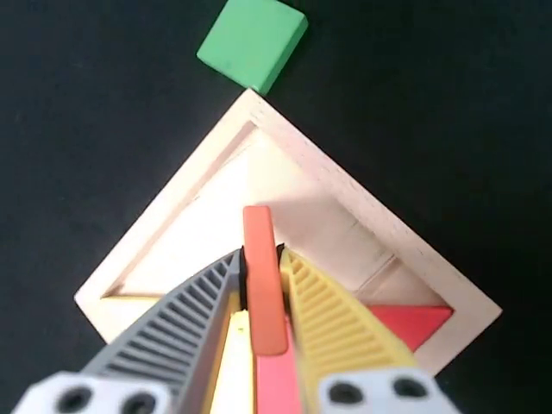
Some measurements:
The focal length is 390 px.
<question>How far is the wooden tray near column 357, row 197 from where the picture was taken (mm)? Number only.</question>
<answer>145</answer>
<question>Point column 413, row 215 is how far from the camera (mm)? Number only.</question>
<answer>141</answer>
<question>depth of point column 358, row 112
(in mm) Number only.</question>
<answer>149</answer>
